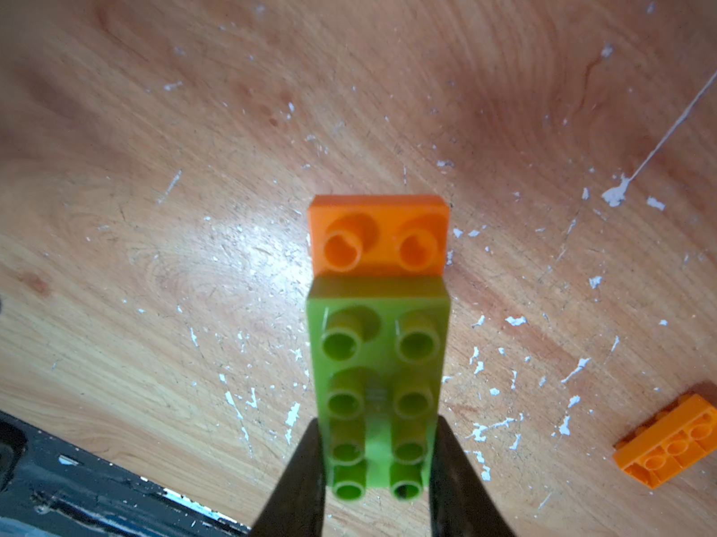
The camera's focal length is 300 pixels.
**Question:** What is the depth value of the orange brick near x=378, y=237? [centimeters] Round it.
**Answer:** about 7 cm

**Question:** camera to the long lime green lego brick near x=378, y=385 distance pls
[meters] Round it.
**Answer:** about 0.08 m

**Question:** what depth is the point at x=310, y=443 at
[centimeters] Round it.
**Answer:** about 8 cm

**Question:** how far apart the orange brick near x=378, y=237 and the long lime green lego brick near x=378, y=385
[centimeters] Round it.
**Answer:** about 3 cm

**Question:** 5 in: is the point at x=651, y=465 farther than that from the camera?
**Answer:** yes

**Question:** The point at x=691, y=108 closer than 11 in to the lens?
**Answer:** yes

